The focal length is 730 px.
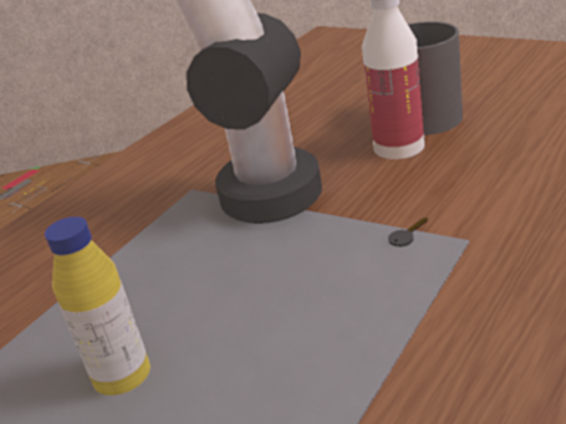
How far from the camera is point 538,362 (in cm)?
53.7

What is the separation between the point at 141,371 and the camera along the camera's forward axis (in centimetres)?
58.5

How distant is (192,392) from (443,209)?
31.2 centimetres

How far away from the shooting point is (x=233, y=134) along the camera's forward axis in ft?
2.408

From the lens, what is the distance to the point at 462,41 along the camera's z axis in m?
1.097

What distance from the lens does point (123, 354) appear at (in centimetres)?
56.6

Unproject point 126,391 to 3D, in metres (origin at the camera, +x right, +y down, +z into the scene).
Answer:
(-0.123, 0.141, 0.581)

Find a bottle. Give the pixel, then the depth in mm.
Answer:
[96, 308], 537 mm

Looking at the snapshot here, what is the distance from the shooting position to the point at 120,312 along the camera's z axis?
553 mm

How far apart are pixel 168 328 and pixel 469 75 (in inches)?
22.61

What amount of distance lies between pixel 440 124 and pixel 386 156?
0.083 metres

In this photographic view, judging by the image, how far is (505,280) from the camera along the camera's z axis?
620 mm

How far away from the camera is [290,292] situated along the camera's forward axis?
0.652 m

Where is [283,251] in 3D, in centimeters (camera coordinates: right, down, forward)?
(0.0, 3.8, 70.7)

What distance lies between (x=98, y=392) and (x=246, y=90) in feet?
0.968

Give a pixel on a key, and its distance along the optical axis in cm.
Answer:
(404,235), 69.0 cm
